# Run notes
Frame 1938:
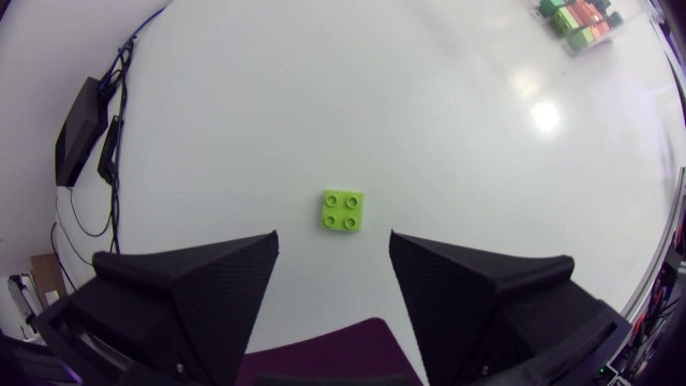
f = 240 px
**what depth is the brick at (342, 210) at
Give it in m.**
0.20 m

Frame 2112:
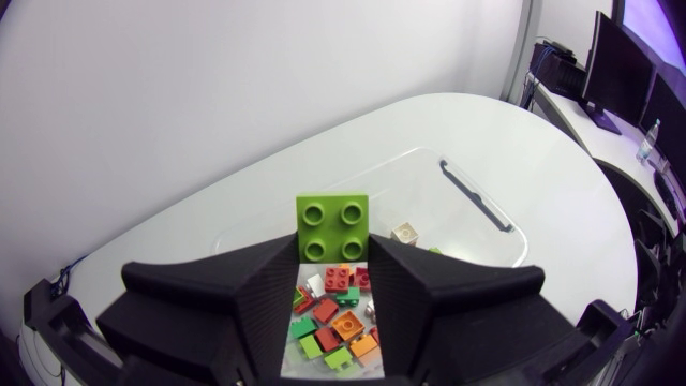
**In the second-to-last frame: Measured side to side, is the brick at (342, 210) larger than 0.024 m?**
Yes

